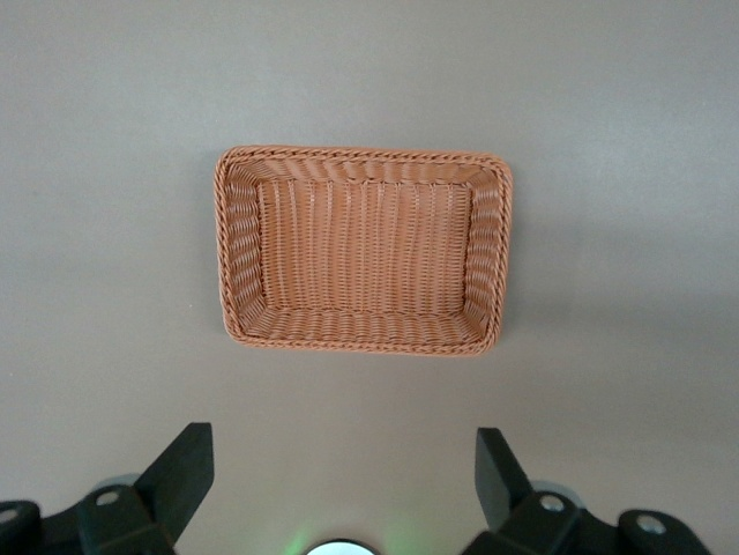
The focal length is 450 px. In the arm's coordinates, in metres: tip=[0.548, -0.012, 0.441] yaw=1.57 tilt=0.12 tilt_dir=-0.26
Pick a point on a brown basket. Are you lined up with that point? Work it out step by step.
Brown basket: at (355, 249)
Spot straight below the gripper: (375, 260)
Offset right in the picture ≈ -0.027 m
Offset up in the picture ≈ 0.015 m
Picture right, in the arm's axes = (cos(yaw), sin(yaw)) = (cos(1.57), sin(1.57)) = (0.001, 1.000)
Picture up, in the arm's axes = (-sin(yaw), cos(yaw)) = (-1.000, 0.001)
Move = offset right * picture right + offset up * picture up = -0.027 * (0.001, 1.000) + 0.015 * (-1.000, 0.001) = (-0.015, -0.027) m
Target = tip + move = (0.548, -0.012) + (-0.015, -0.027) = (0.533, -0.039) m
Length of the move = sqrt((-0.015)^2 + (-0.027)^2) = 0.031 m
Lined up (within 0.02 m)? 0.031 >= 0.02, so no
